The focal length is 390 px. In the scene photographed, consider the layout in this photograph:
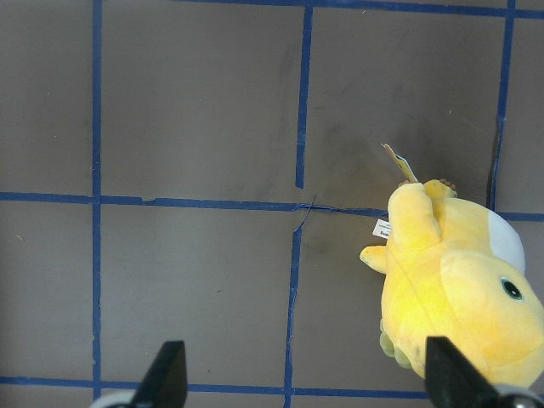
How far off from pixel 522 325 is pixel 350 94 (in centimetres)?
29.8

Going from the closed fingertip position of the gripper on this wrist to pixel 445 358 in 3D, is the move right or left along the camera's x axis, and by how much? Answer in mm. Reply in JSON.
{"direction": "right", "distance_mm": 44}

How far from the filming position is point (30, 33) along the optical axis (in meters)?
0.46

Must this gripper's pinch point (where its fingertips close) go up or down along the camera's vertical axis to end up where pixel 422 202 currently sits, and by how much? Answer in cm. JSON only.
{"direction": "up", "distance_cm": 6.0}

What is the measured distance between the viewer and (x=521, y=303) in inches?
10.97

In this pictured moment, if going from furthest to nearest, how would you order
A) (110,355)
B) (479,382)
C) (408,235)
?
(110,355) > (408,235) > (479,382)

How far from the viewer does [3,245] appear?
47.9 centimetres

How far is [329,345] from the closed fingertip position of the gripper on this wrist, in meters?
0.36

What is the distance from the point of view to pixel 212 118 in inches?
18.32

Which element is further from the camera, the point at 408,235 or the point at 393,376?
the point at 393,376

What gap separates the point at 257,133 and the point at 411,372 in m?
0.35

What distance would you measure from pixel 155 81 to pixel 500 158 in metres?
0.42

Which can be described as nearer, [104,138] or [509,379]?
[509,379]

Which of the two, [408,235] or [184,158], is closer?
[408,235]

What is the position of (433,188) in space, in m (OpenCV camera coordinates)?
(0.161, -0.017, 0.396)

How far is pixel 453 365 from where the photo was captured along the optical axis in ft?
0.40

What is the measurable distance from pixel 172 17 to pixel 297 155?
0.21m

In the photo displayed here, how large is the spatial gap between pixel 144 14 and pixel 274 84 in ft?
0.56

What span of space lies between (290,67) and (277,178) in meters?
0.13

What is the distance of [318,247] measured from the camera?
1.577 feet

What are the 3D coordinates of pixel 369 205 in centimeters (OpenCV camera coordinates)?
(11.6, 0.0, 47.6)

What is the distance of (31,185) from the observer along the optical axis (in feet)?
1.55

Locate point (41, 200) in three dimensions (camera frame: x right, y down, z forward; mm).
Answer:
(-279, -6, 474)

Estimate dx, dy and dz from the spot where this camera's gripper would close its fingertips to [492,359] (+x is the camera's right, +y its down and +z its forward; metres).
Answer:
(0.141, 0.050, 0.114)

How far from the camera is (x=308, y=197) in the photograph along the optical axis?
475 millimetres

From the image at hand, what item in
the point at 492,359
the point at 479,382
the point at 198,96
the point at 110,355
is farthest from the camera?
the point at 110,355

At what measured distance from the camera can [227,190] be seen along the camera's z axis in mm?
474
